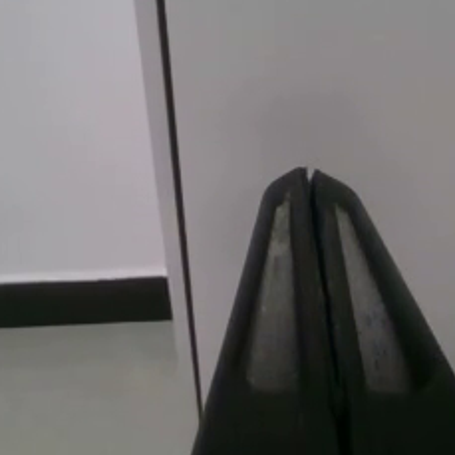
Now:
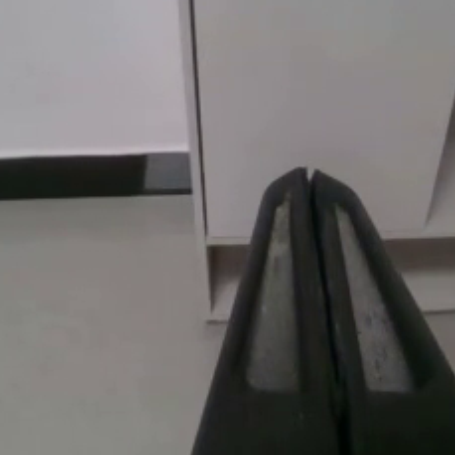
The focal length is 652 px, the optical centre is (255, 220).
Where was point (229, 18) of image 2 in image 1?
[227, 224]
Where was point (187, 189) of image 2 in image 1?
[178, 318]
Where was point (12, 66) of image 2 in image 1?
out of view
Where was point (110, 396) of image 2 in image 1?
out of view
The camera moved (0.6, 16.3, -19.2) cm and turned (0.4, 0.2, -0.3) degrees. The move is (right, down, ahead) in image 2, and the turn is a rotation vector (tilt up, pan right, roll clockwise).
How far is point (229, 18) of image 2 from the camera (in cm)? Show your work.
Match in image 1: (227, 224)
Lens distortion: small
Without the rotation = (227, 224) rotated by (-0.4, -0.2, 0.3) degrees = (225, 228)
Shift in y = 228 − 18 = 210 px
Pixels from centre = 228 − 220 = 8 px
Depth = (focal length × move down − pixels from centre × move ahead) ÷ shift = (652 × 16.3 − 8 × (-19.2)) ÷ 210 = (10627.6 − (-153.6)) ÷ 210 = 10781.2 ÷ 210 = 51.3 cm
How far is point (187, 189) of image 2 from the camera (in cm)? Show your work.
Match in image 1: (178, 318)
Lens distortion: small
Without the rotation = (178, 318) rotated by (-0.4, -0.2, 0.3) degrees = (175, 322)
Shift in y = 322 − 189 = 133 px
Pixels from centre = 322 − 220 = 102 px
Depth = (focal length × move down − pixels from centre × move ahead) ÷ shift = (652 × 16.3 − 102 × (-19.2)) ÷ 133 = (10627.6 − (-1958.4)) ÷ 133 = 12586 ÷ 133 = 94.6 cm
